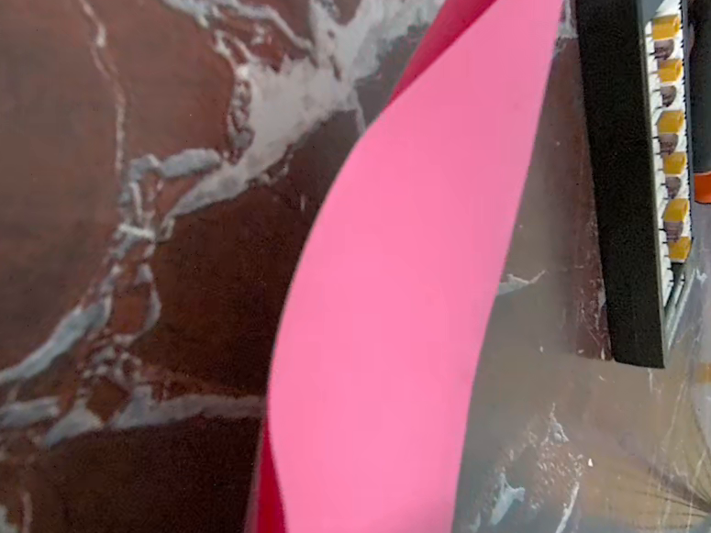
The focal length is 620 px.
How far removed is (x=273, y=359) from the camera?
0.099 m

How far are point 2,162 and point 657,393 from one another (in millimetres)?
363

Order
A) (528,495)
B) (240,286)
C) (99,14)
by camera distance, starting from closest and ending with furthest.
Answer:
(99,14)
(240,286)
(528,495)

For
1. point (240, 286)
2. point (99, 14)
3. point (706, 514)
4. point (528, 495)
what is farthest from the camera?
point (706, 514)

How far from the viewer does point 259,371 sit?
104mm

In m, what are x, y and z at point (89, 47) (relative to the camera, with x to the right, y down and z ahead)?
(-0.034, -0.026, 0.073)

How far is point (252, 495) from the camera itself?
10.0 cm

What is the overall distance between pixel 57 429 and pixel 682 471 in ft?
1.461

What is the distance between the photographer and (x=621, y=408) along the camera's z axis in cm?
30.8

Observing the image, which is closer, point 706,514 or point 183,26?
point 183,26

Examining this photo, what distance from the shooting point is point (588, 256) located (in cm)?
25.4

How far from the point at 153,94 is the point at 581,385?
214mm

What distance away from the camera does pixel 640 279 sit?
26.4 cm

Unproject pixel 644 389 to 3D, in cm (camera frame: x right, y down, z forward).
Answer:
(13.5, 5.6, 33.9)

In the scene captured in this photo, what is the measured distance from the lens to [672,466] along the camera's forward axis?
0.410 metres

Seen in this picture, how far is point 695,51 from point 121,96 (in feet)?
1.175

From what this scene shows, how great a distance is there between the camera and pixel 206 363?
94 mm

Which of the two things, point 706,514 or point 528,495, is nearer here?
point 528,495

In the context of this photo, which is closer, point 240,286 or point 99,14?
point 99,14

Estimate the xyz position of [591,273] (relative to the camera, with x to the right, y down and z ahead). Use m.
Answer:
(0.085, 0.002, 0.258)

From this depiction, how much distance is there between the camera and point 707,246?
463 millimetres

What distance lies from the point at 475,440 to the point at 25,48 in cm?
14.9

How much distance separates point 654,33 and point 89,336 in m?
0.230
